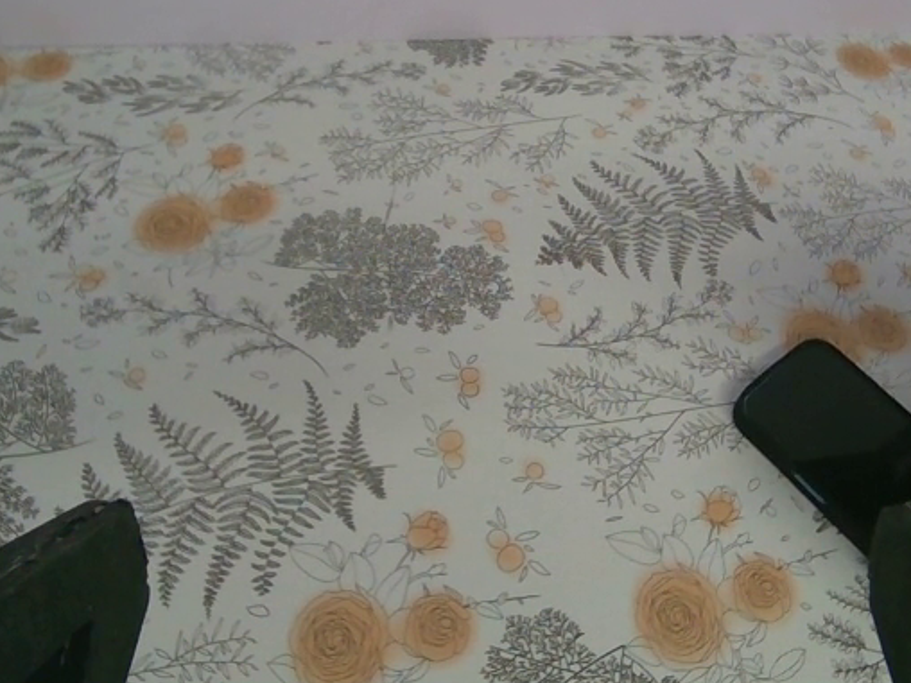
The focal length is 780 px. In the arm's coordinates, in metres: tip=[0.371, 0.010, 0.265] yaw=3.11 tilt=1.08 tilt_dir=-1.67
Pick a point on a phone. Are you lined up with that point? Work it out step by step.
Phone: at (836, 434)
Where the gripper would land if lowered straight down: below the picture
Offset right in the picture ~ 0.192 m
Offset up in the picture ~ 0.133 m
Picture right, in the arm's axes = (cos(yaw), sin(yaw)) = (cos(3.11), sin(3.11)) = (-1.000, 0.032)
Picture up, in the arm's axes = (-sin(yaw), cos(yaw)) = (-0.032, -1.000)
Move = offset right * picture right + offset up * picture up = 0.192 * (-1.000, 0.032) + 0.133 * (-0.032, -1.000) = (-0.196, -0.127) m
Target = tip + move = (0.371, 0.010) + (-0.196, -0.127) = (0.175, -0.117) m
Length of the move = sqrt((-0.196)**2 + (-0.127)**2) = 0.234 m
Lined up (within 0.02 m)? 0.234 >= 0.02, so no
